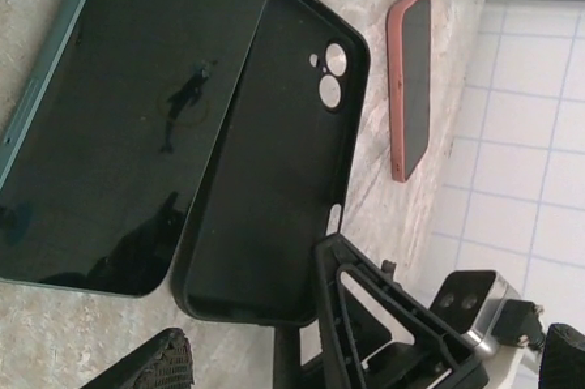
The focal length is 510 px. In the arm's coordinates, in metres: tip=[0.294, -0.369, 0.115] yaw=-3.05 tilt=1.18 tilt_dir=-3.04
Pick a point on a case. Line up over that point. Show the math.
Case: at (274, 152)
Spot straight below the gripper: (4, 243)
Offset right in the picture ≈ 0.118 m
Offset up in the picture ≈ -0.022 m (measured in the arm's xy plane; from this camera angle, the point appears above the landing spot)
Picture right, in the arm's axes = (cos(yaw), sin(yaw)) = (cos(-3.05), sin(-3.05)) = (-0.996, -0.091)
Picture up, in the arm's axes = (-sin(yaw), cos(yaw)) = (0.091, -0.996)
Move = offset right × picture right + offset up × picture up = 0.118 × (-0.996, -0.091) + (-0.022) × (0.091, -0.996) = (-0.120, 0.011) m
Goal = tip + move = (0.294, -0.369) + (-0.120, 0.011) = (0.174, -0.358) m
Distance to move = √((-0.120)² + 0.011²) = 0.121 m
Lined up already (within 0.02 m)? 0.121 ≥ 0.02, so no
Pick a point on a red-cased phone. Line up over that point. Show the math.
Red-cased phone: at (410, 85)
Spot straight below the gripper: (4, 243)
Offset right in the picture ≈ 0.314 m
Offset up in the picture ≈ -0.046 m (measured in the arm's xy plane; from this camera angle, the point appears above the landing spot)
Picture right, in the arm's axes = (cos(yaw), sin(yaw)) = (cos(-3.05), sin(-3.05)) = (-0.996, -0.091)
Picture up, in the arm's axes = (-sin(yaw), cos(yaw)) = (0.091, -0.996)
Move = offset right × picture right + offset up × picture up = 0.314 × (-0.996, -0.091) + (-0.046) × (0.091, -0.996) = (-0.317, 0.017) m
Goal = tip + move = (0.294, -0.369) + (-0.317, 0.017) = (-0.023, -0.352) m
Distance to move = √((-0.317)² + 0.017²) = 0.317 m
Lined up already (within 0.02 m)? 0.317 ≥ 0.02, so no
